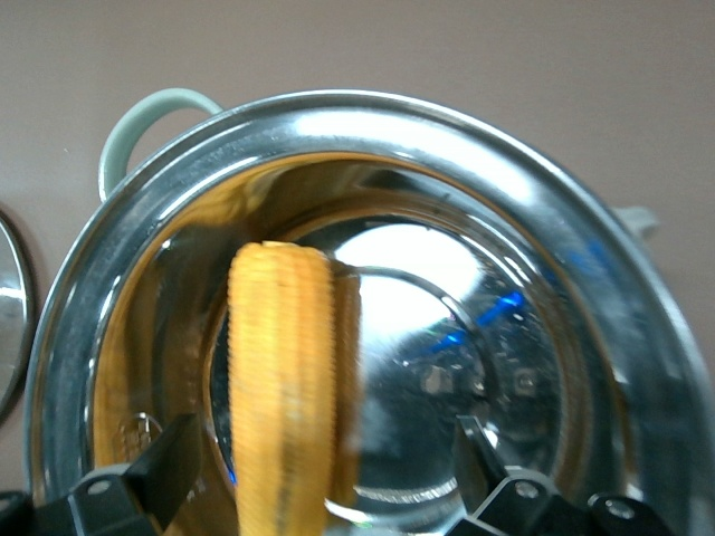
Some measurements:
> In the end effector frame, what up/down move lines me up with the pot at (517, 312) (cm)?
3.4 cm up
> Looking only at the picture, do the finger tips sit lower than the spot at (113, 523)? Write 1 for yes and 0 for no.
0
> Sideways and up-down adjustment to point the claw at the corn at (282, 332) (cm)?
2.2 cm to the left, 3.2 cm up
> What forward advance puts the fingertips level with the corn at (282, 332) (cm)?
approx. 2.0 cm
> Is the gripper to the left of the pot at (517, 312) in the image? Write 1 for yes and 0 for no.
1
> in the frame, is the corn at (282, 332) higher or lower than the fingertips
higher
